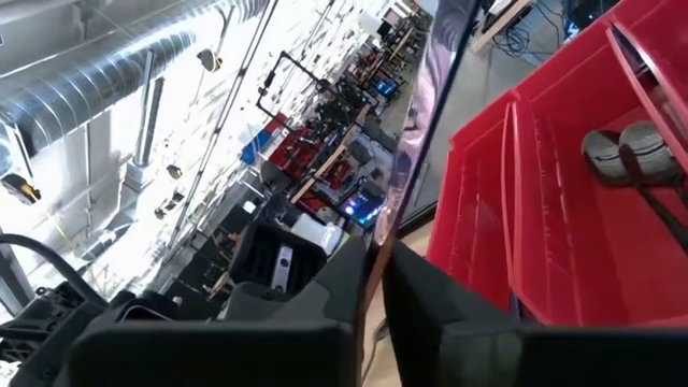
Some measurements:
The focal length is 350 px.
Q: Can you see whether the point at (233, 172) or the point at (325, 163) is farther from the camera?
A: point at (233, 172)
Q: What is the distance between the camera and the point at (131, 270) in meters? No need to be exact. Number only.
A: 4.8
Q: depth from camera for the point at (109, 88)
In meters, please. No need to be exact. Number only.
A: 2.6
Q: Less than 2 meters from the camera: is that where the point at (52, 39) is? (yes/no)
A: No
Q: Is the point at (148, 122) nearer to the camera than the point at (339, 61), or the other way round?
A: point at (148, 122)
